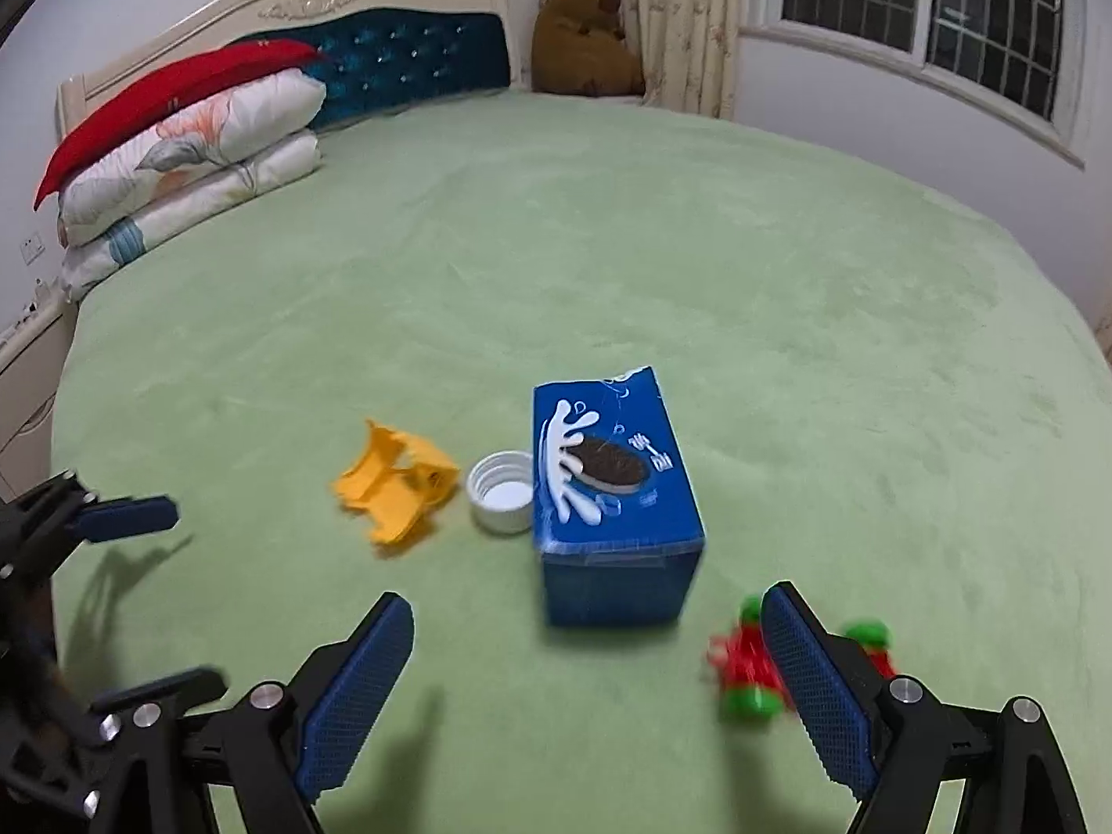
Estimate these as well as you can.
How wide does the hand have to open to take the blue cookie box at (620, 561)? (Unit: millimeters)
48 millimeters
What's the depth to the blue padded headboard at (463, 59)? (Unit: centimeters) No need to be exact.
134 centimeters
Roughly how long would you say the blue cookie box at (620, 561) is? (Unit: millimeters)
91 millimeters
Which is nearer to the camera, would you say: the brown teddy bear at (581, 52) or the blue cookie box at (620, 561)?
The blue cookie box
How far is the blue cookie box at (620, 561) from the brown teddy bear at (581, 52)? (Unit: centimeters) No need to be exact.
224 centimeters
